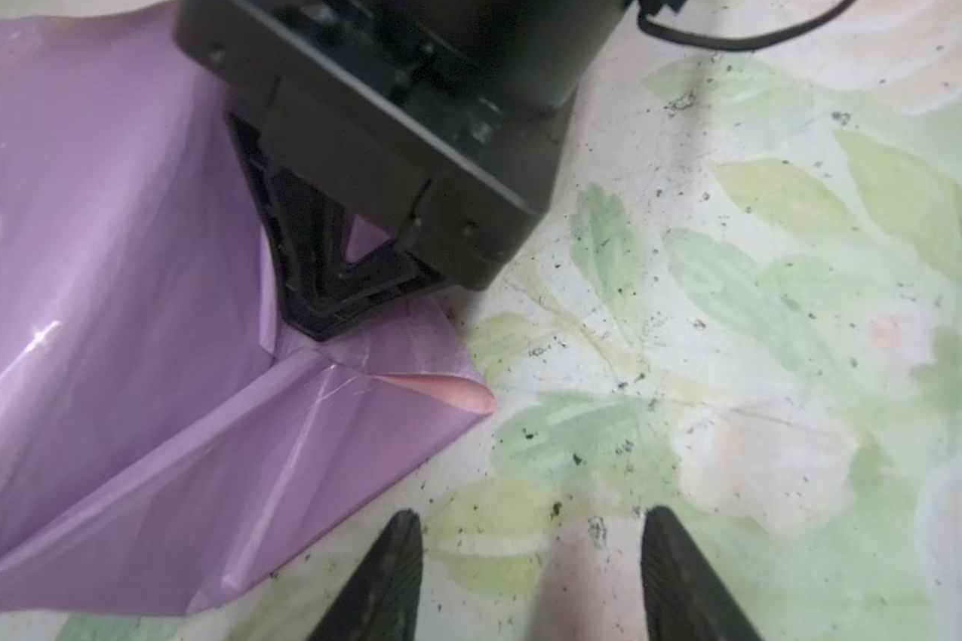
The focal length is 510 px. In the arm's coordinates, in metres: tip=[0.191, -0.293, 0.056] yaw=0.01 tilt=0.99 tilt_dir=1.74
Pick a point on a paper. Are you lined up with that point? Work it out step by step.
Paper: at (24, 246)
Going straight down, the gripper lands at: (569, 548)
Error right in the picture ~ -0.100 m
Error up in the picture ~ 0.053 m
Picture right, in the arm's axes = (cos(yaw), sin(yaw)) = (cos(0.01), sin(0.01)) = (1.000, 0.010)
Picture up, in the arm's axes = (-sin(yaw), cos(yaw)) = (-0.010, 1.000)
Move = error right * picture right + error up * picture up = -0.100 * (1.000, 0.010) + 0.053 * (-0.010, 1.000) = (-0.101, 0.052) m
Goal = tip + move = (0.191, -0.293) + (-0.101, 0.052) = (0.090, -0.241) m
Distance to move = sqrt((-0.101)**2 + 0.052**2) = 0.114 m
Lined up (within 0.02 m)? 0.114 >= 0.02, so no
